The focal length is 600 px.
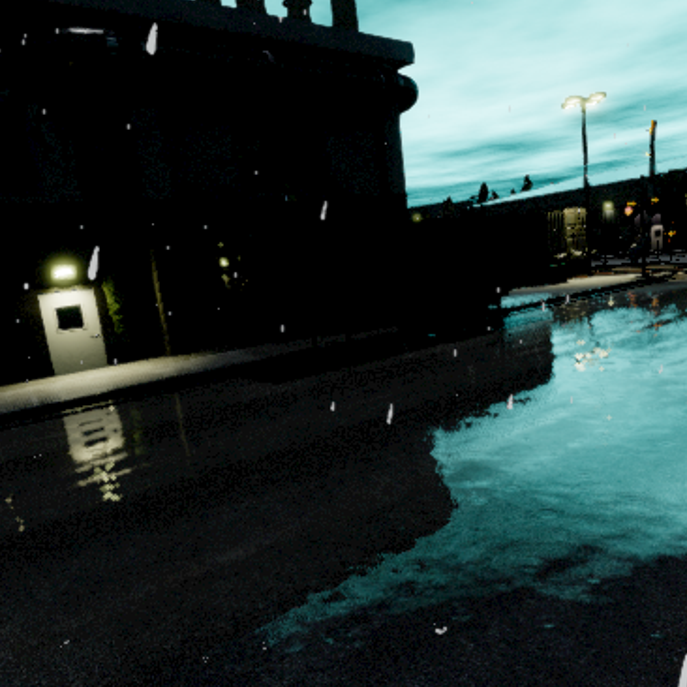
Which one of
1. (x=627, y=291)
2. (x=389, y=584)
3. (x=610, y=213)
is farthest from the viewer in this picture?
(x=610, y=213)

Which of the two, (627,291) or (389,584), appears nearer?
(389,584)

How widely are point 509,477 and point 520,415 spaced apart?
2.62 metres

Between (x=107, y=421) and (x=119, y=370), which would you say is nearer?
(x=107, y=421)

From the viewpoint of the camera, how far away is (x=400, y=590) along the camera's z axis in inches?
187

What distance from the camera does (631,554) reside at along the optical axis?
188 inches

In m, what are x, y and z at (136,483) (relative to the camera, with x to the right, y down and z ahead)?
(-2.80, 1.95, 8.38)

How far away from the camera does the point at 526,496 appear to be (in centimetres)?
621

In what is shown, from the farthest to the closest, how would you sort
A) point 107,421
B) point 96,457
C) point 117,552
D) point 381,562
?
point 107,421 > point 96,457 > point 117,552 > point 381,562

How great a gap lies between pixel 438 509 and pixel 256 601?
2176 millimetres

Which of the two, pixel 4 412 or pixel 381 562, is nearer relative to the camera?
pixel 381 562

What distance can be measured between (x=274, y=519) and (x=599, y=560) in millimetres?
3373

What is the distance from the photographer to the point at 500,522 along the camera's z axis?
18.7 ft

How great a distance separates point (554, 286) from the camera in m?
31.2

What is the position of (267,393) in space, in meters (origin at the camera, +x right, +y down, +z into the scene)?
(-1.64, 1.16, 13.45)

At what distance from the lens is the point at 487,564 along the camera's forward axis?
4.96m

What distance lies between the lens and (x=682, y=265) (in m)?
35.1

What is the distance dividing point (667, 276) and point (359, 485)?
1155 inches

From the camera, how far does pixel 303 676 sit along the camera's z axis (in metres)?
3.89

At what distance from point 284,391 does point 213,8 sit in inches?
522

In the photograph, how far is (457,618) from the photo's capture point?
4.27 metres

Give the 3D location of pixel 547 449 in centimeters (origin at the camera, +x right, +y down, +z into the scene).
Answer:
(266, 140, 755)

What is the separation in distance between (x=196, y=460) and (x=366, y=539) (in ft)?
13.5
